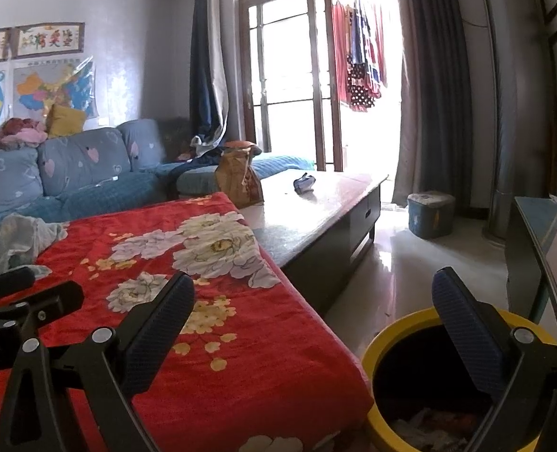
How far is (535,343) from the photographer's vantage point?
5.3 centimetres

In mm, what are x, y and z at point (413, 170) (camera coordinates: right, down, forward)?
(980, -391, 1949)

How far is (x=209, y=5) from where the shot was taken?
2467mm

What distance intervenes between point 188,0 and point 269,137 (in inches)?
87.46

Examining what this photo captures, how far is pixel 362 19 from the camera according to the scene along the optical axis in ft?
7.594

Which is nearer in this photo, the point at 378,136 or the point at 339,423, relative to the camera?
the point at 339,423

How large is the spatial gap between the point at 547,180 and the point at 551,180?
3.5 centimetres

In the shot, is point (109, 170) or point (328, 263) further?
point (109, 170)

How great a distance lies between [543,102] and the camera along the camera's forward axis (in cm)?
107.0

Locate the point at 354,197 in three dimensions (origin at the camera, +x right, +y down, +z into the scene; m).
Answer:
(0.350, -0.132, 1.316)

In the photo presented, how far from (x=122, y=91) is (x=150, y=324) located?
362.0 centimetres

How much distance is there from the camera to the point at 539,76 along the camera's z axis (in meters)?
1.026

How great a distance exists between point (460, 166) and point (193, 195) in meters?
2.014

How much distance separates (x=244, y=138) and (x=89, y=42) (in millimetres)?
2222

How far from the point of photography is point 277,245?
89.1 centimetres

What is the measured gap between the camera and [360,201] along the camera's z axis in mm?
1294

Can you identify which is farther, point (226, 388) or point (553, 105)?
point (553, 105)

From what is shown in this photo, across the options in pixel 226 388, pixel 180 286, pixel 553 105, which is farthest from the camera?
pixel 553 105

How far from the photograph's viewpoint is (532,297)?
56.4cm

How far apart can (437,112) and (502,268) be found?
113.0cm

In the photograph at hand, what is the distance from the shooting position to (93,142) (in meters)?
2.407

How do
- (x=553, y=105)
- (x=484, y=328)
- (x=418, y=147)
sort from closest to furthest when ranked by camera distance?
(x=484, y=328)
(x=553, y=105)
(x=418, y=147)

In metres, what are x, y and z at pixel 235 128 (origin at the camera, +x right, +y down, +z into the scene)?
(-0.473, -1.020, 2.968)
